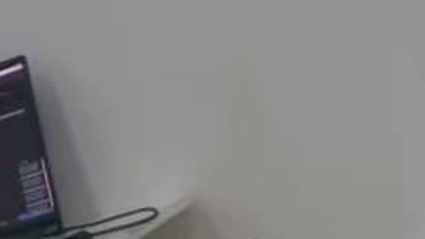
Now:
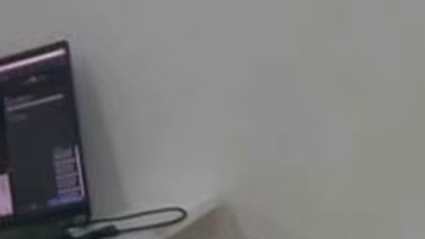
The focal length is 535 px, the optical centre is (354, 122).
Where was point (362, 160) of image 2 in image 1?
[327, 147]
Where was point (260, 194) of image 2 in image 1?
[230, 189]
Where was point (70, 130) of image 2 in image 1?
[35, 144]
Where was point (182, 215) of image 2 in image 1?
[154, 214]
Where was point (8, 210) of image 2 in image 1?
out of view
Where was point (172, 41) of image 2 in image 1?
[131, 47]
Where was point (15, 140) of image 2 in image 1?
out of view
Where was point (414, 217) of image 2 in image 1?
[382, 197]
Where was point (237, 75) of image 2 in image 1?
[198, 75]
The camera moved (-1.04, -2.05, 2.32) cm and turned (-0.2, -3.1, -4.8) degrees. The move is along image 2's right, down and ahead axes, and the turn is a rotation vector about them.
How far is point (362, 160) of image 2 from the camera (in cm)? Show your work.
Same point in image 1: (327, 147)
Lens distortion: small
Corrected for the turn = (327, 147) rotated by (0.2, 3.1, 4.8) degrees = (354, 144)
Disparity in y = 144 - 160 = -16 px
Pixels from centre = 144 - 122 = 22 px
Depth = (focal length · move down - pixels from centre · move ahead) / disparity = (535 · (-2.05) - 22 · 2.32) / (-16) = (-1096.75 - 51.04) / (-16) = -1147.79 / (-16) = 71.7 cm
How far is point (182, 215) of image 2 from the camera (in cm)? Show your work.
Same point in image 1: (154, 214)
Lens distortion: small
Corrected for the turn = (154, 214) rotated by (0.2, 3.1, 4.8) degrees = (180, 195)
Disparity in y = 195 - 215 = -20 px
Pixels from centre = 195 - 122 = 73 px
Depth = (focal length · move down - pixels from centre · move ahead) / disparity = (535 · (-2.05) - 73 · 2.32) / (-20) = (-1096.75 - 169.36) / (-20) = -1266.11 / (-20) = 63.3 cm
